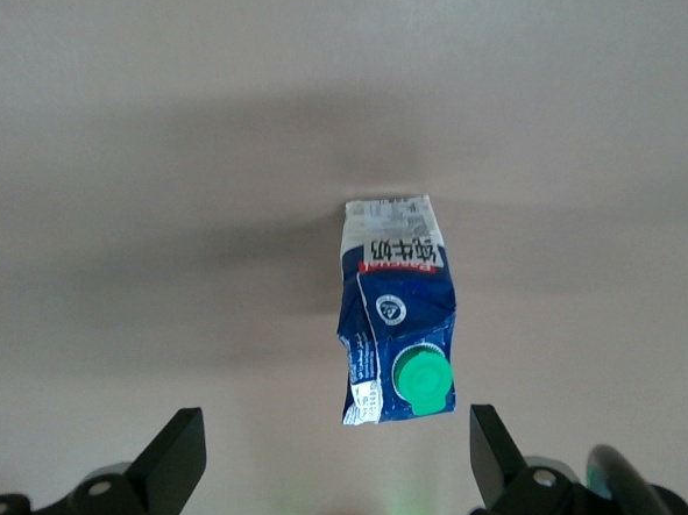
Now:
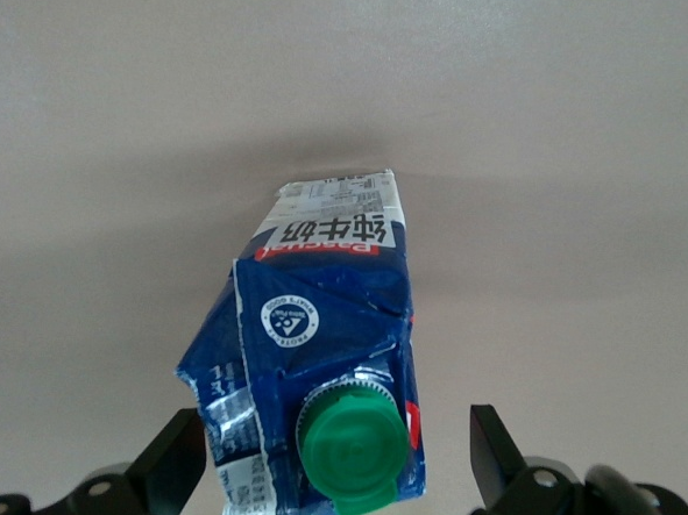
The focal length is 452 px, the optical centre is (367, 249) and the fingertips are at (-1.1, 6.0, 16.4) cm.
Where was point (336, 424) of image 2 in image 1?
[416, 366]
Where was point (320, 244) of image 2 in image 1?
[399, 264]
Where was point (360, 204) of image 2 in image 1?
[411, 227]
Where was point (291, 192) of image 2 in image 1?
[356, 210]
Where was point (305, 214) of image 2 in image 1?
[374, 232]
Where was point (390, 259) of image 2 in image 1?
[442, 275]
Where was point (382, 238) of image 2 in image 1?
[435, 260]
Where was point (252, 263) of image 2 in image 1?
[367, 276]
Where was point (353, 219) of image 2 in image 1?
[412, 242]
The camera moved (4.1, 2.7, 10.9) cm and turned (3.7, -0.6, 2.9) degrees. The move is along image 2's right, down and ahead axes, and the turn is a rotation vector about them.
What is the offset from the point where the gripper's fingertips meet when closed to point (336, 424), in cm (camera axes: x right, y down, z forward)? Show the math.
In image 1: (416, 366)
Lens distortion: small
Corrected for the turn = (416, 366) rotated by (-3.7, 0.6, -2.9) degrees = (428, 395)
Disparity in x = 428 - 336 = 92 px
Pixels from centre = 428 - 367 = 61 px
Depth = (focal length * move right - pixels from centre * move ahead) / disparity = (452 * 4.1 - 61 * 10.9) / 92 = (1853.2 - 664.9) / 92 = 1188.3 / 92 = 12.9 cm
Right of the camera = (x - centre x) * depth / focal length = (336 - 367) * 12.9 / 452 = -0.9 cm
Down from the camera = (y - centre y) * depth / focal length = (424 - 249) * 12.9 / 452 = 5.0 cm
From the fingertips = (right, down, depth) - fingertips = (-0.9, 5.0, 12.9) - (-1.1, 6.0, 16.4) = (0.2, -1.0, -3.5) cm
Between the fingers? maybe
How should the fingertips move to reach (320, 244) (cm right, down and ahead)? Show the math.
In image 1: (399, 264)
Lens distortion: small
Corrected for the turn = (399, 264) rotated by (-3.7, 0.6, -2.9) degrees = (405, 292)
Disparity in x = 405 - 320 = 85 px
Pixels from centre = 405 - 367 = 38 px
Depth = (focal length * move right - pixels from centre * move ahead) / disparity = (452 * 4.1 - 38 * 10.9) / 85 = (1853.2 - 414.2) / 85 = 1439 / 85 = 16.9 cm
Right of the camera = (x - centre x) * depth / focal length = (320 - 367) * 16.9 / 452 = -1.8 cm
Down from the camera = (y - centre y) * depth / focal length = (244 - 249) * 16.9 / 452 = -0.2 cm
From the fingertips = (right, down, depth) - fingertips = (-1.8, -0.2, 16.9) - (-1.1, 6.0, 16.4) = (-0.7, -6.2, 0.5) cm
Between the fingers? no
